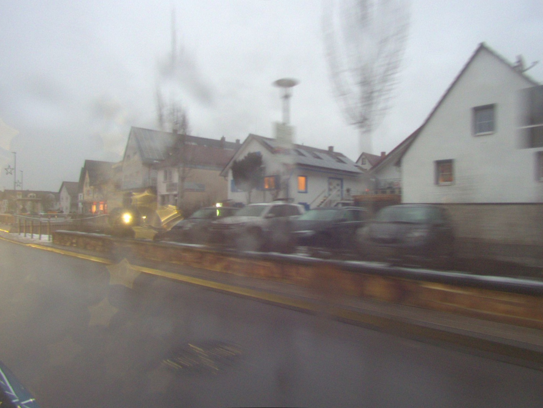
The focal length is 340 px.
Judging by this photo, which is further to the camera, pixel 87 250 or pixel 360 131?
pixel 87 250

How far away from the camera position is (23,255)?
446 inches

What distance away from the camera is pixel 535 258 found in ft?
14.2

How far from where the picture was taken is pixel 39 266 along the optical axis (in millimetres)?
9059

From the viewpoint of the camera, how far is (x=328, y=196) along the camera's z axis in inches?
1220

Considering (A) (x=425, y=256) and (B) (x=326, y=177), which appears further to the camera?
(B) (x=326, y=177)

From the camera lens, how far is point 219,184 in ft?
134

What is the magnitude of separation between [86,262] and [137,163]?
126ft

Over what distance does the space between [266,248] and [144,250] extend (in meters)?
4.10

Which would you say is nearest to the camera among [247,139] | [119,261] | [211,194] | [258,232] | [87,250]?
[258,232]

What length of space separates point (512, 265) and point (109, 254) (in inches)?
397

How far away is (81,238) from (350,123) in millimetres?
10455

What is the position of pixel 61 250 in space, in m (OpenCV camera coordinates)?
(-7.22, 1.56, 11.61)

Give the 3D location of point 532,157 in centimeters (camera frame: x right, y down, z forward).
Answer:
(1173, -204, 1532)

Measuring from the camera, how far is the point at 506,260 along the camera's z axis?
4489 mm

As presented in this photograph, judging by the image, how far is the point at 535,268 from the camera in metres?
4.34

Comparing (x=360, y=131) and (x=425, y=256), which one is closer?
(x=425, y=256)

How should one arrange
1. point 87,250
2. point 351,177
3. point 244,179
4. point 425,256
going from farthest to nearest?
point 351,177, point 244,179, point 87,250, point 425,256

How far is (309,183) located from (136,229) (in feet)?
65.5

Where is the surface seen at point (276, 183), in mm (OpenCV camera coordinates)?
(372, -1539, 25766)

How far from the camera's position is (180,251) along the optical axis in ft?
26.5

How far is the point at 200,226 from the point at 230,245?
2.29 meters

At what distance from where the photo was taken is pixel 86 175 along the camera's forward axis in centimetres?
7743
